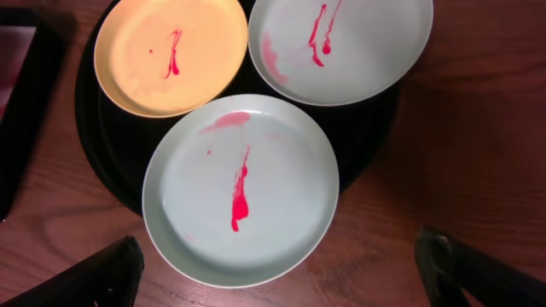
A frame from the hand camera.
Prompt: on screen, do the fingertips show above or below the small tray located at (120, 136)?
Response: In the picture, the fingertips are below the small tray located at (120, 136).

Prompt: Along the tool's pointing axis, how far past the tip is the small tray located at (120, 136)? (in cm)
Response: 22.4 centimetres in the pointing direction.

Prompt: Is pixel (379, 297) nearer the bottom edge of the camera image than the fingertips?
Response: Yes.

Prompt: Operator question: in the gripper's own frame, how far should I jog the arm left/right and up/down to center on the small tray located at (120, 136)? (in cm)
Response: It's 17.5 centimetres to the left and 4.5 centimetres down.

